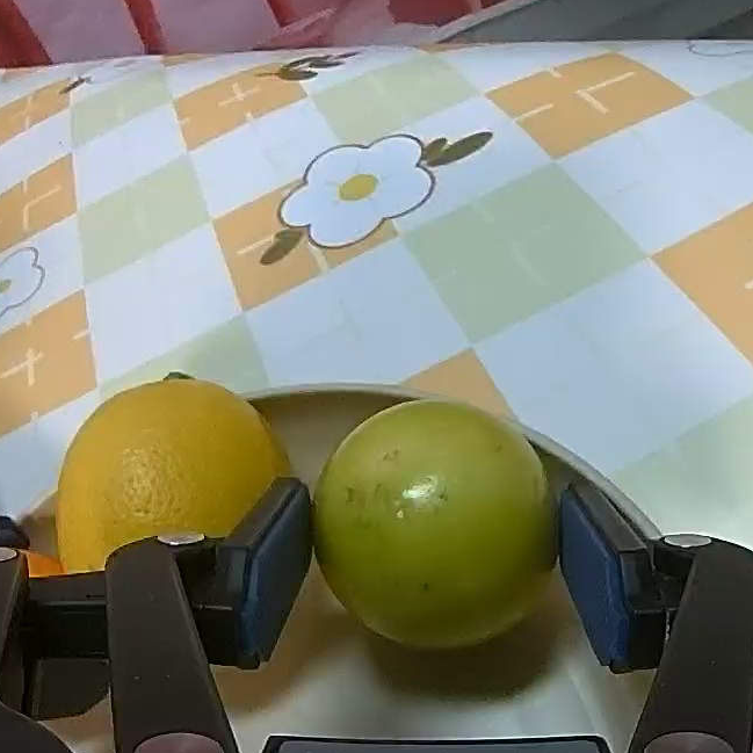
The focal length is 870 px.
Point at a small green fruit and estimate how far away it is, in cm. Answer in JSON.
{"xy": [433, 505], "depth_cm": 13.3}
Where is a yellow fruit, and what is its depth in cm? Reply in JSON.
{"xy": [175, 453], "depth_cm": 16.4}
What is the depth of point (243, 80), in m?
0.38
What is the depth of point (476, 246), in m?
0.26
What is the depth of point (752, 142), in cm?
25.5
